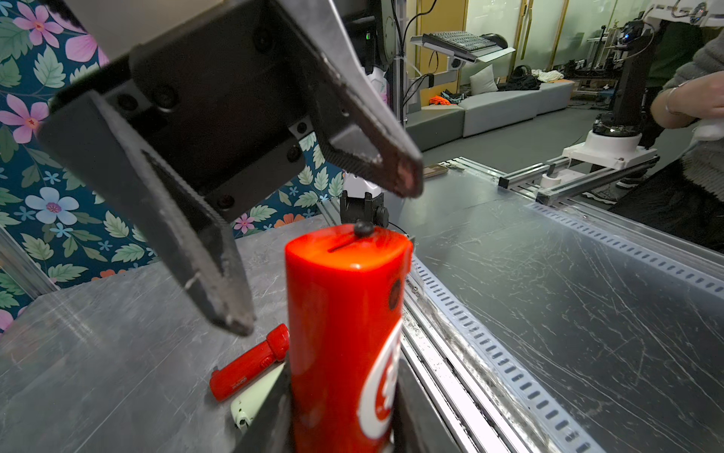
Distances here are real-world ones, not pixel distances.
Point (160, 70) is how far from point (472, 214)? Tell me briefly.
Estimated: 64.5 centimeters.

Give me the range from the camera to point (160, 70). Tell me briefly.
Maybe 8.6 centimeters.

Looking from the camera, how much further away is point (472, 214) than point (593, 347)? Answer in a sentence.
Point (472, 214) sits 28.2 centimeters further back.

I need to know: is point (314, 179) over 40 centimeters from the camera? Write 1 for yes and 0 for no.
1

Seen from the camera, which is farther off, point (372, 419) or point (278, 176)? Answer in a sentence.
The more distant is point (278, 176).

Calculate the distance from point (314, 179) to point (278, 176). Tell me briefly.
About 62.4 centimeters.

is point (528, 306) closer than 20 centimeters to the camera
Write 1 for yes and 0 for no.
0

